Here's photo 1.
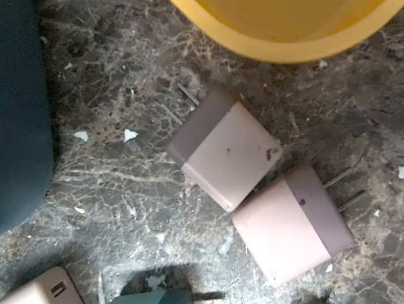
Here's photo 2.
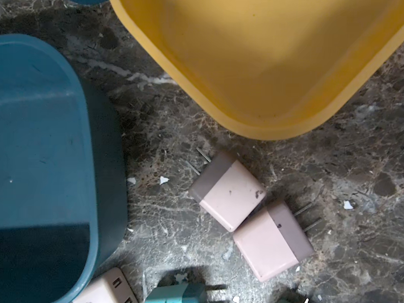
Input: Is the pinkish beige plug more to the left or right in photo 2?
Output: Right.
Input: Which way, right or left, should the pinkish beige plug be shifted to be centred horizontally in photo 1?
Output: Left.
